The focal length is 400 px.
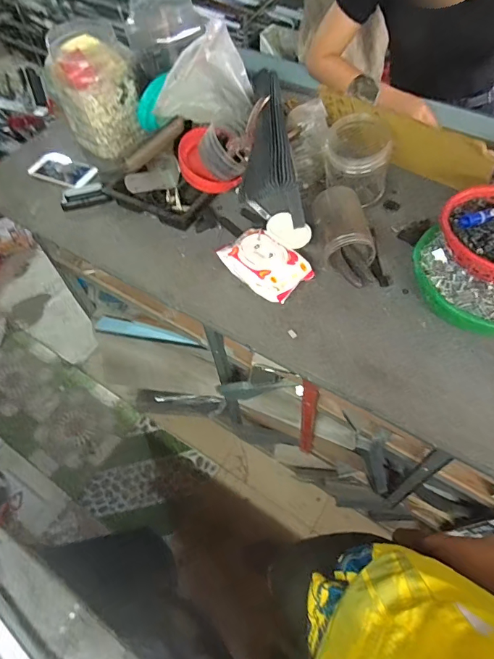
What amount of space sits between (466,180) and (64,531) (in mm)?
1600

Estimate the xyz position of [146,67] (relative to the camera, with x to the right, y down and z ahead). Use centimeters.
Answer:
(-23.9, -62.5, 96.4)

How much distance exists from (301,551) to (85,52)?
156.5 cm

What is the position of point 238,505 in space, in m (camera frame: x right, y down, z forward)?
(-0.031, 0.658, 1.515)

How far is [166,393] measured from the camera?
1437 mm

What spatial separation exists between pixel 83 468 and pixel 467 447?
144.5cm

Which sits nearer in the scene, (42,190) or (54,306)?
(42,190)

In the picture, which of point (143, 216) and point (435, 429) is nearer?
point (435, 429)

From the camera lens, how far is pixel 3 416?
5.675ft

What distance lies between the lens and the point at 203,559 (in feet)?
4.780

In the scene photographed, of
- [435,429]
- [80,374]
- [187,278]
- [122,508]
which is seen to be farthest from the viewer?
[80,374]

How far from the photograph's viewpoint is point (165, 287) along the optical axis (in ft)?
2.425

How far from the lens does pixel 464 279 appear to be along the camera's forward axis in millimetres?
627

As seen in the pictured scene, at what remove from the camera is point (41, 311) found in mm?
2010

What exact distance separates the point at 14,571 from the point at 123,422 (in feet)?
3.667

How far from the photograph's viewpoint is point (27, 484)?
1.545 m

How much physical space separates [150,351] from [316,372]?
31.11 inches

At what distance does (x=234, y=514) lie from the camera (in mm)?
1511

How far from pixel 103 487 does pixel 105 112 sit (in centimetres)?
129.3

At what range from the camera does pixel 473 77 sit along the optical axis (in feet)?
3.310

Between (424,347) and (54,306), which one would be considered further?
(54,306)

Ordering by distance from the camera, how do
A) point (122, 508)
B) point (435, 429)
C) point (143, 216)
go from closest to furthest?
point (435, 429)
point (143, 216)
point (122, 508)

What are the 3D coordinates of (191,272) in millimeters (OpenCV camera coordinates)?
(-104, -107, 762)
